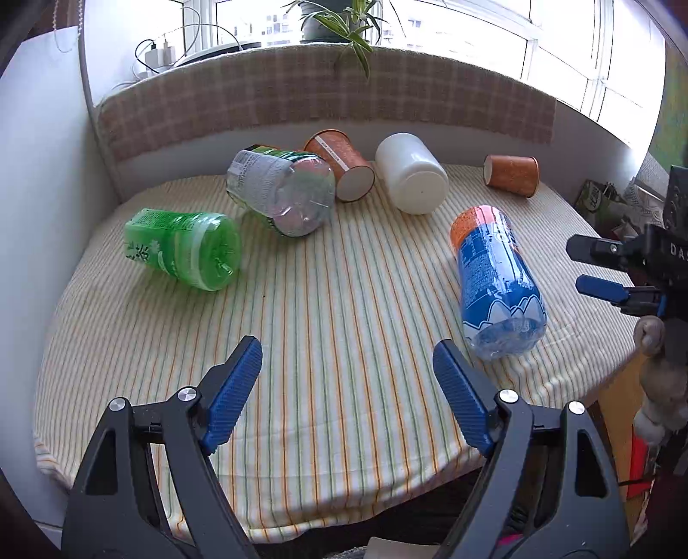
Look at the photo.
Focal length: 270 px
> Could you work out the distance between the point at (174,105) and the point at (566,290), in centimetres? Round it. Write numbers in words.
fifty-nine centimetres
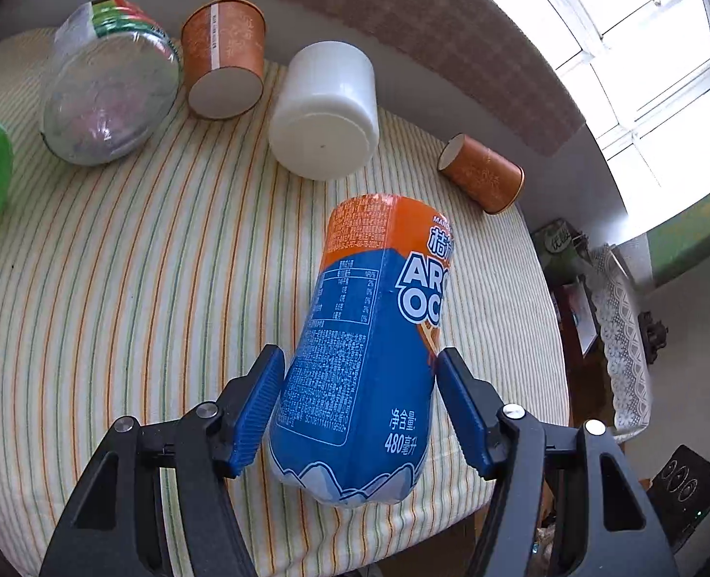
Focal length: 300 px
> Could you work out the distance between the point at (281,165) and the point at (253,429), in centimetres? Round it. Write numbers in words.
seventeen centimetres
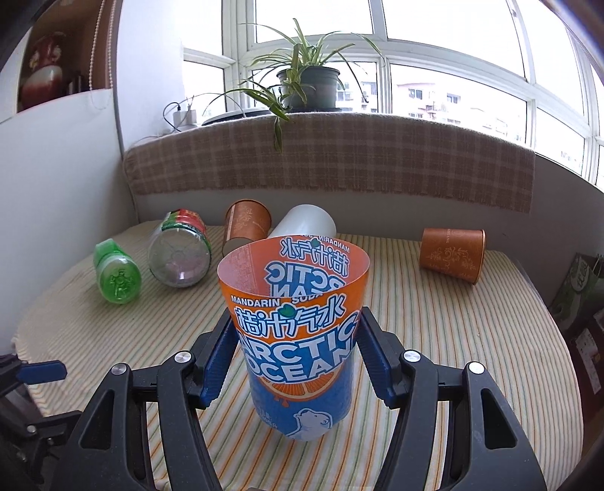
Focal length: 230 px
> Could you work out the distance between the point at (436,175) and the point at (293,110), in centimetres? Round it. Write numbers in words.
twenty-six centimetres
